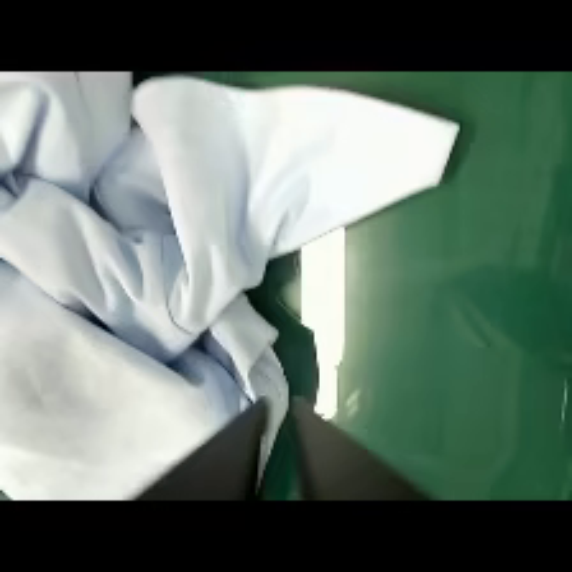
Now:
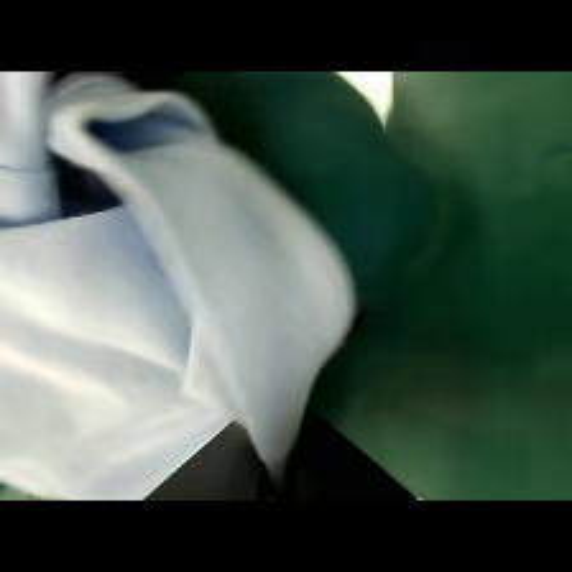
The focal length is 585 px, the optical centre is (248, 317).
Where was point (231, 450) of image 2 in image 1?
on the gripper
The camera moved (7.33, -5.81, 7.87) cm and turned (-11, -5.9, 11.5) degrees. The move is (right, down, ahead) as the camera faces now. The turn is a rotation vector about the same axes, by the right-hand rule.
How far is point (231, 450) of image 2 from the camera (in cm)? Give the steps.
Match in image 1: it moves with the camera, so can't triangulate
Depth ≈ 15.1 cm
